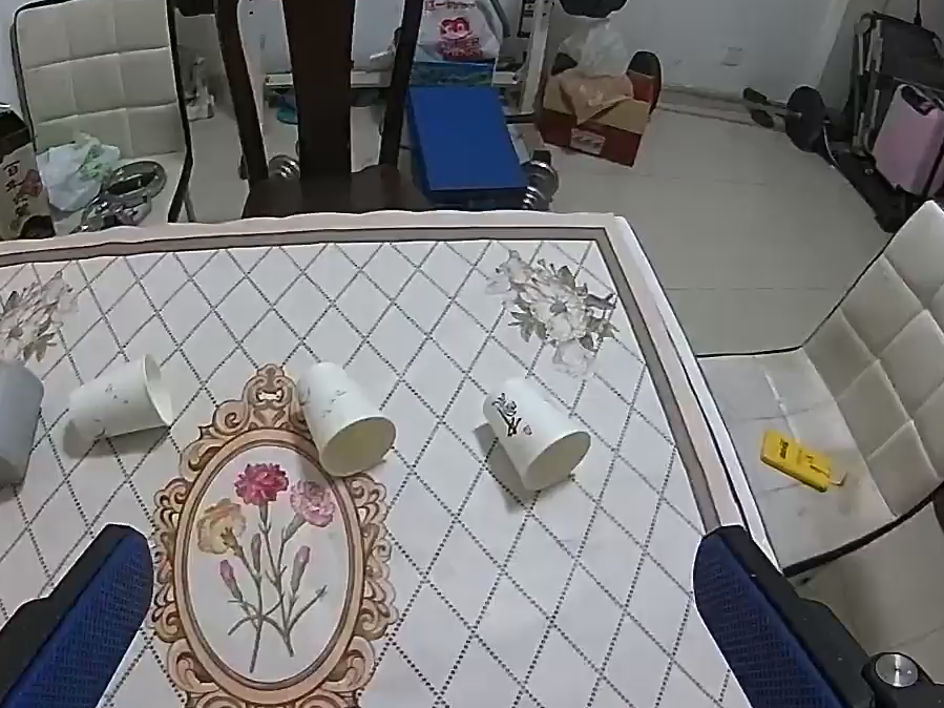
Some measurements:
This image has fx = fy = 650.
With x increasing toward the image's left edge, which of the grey cup near (5, 396) or the white paper cup near (350, 430) has the larger x? -> the grey cup
If image x increased to the left instead, would the x of the white paper cup near (350, 430) minus the x of the grey cup near (5, 396) be negative or positive? -> negative
